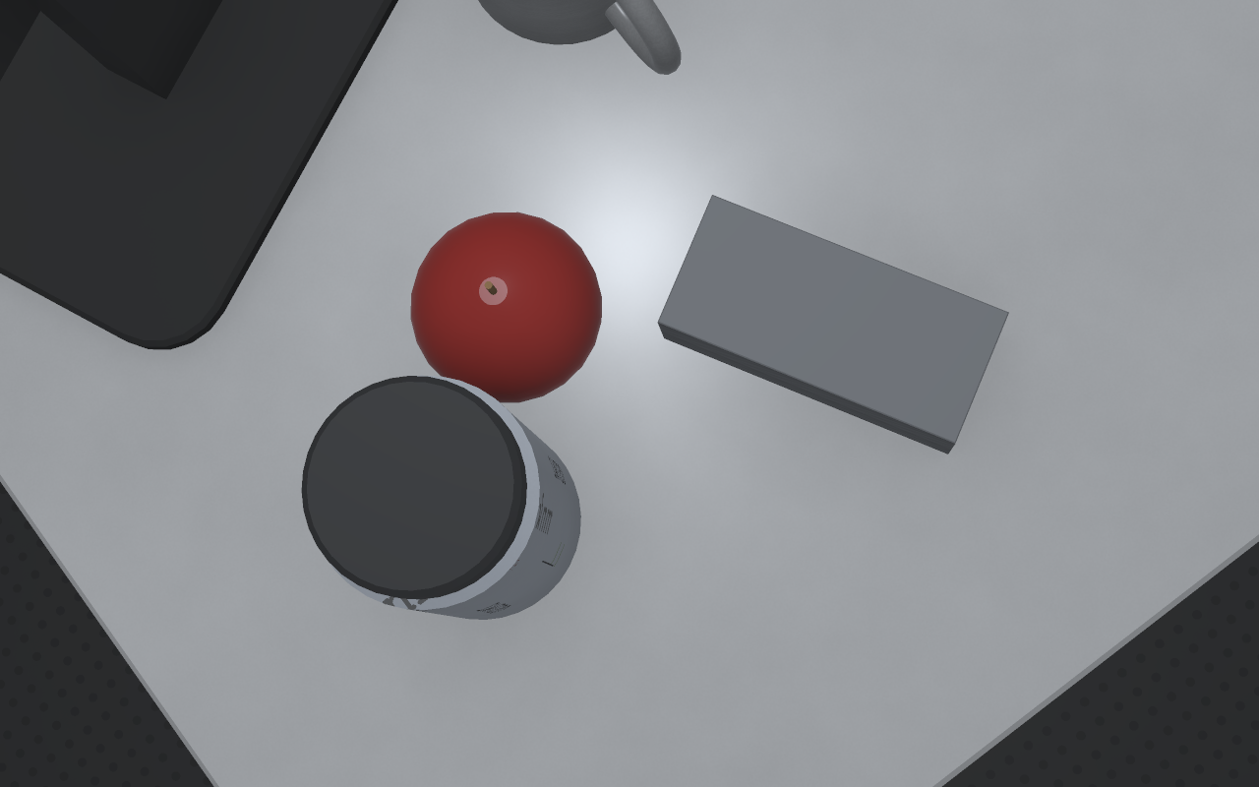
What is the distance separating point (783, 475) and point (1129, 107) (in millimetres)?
176

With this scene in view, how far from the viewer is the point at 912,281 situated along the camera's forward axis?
2.176 ft

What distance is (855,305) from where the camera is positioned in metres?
0.664

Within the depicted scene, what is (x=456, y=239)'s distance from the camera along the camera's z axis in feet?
2.166

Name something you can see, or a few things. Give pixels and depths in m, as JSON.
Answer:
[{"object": "block", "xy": [831, 324], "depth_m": 0.664}]

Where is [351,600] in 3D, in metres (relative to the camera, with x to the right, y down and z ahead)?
(-0.097, 0.072, 0.699)

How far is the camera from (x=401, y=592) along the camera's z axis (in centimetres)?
56.0

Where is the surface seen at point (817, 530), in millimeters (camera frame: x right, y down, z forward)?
(64, 47, 688)

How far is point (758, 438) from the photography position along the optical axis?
694 millimetres

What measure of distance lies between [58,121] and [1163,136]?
39.1 cm

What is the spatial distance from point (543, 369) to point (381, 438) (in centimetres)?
10.3

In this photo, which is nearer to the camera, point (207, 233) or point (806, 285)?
point (806, 285)

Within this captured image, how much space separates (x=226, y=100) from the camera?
2.352 ft

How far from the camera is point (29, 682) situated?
149.0 centimetres

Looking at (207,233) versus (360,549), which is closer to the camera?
(360,549)

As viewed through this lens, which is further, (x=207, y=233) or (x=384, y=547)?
(x=207, y=233)

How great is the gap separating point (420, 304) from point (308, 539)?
0.330 ft

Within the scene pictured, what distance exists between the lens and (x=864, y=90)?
2.323 feet
